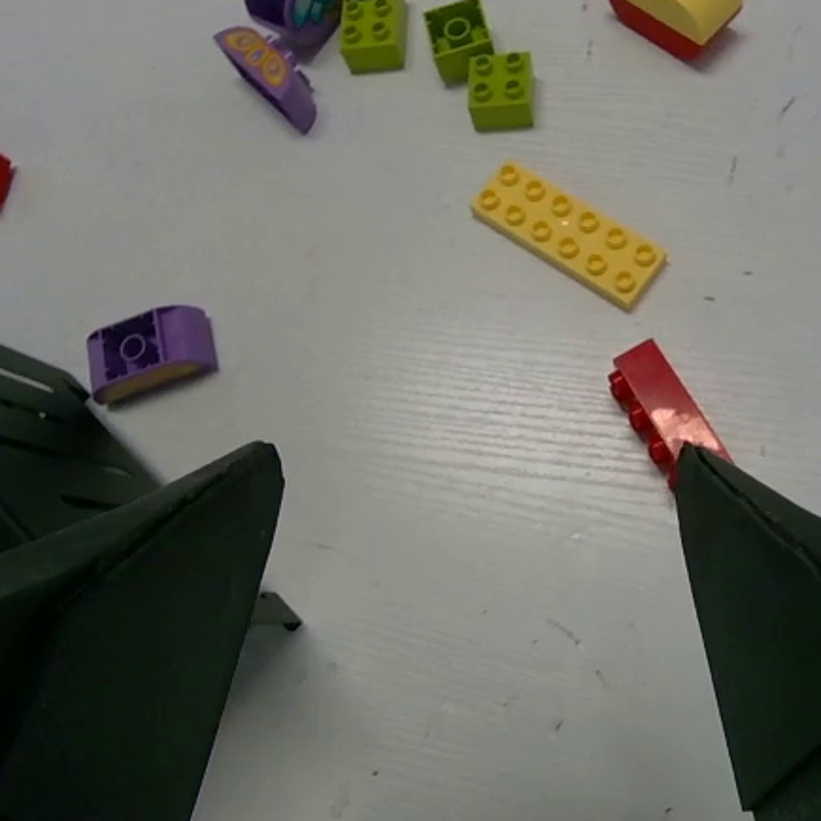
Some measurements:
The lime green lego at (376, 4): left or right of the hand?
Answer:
left
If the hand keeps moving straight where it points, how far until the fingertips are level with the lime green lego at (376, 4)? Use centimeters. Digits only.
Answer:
32.8
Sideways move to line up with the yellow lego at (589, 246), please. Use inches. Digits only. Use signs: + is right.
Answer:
1.7
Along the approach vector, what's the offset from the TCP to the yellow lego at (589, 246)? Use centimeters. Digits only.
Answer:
18.8
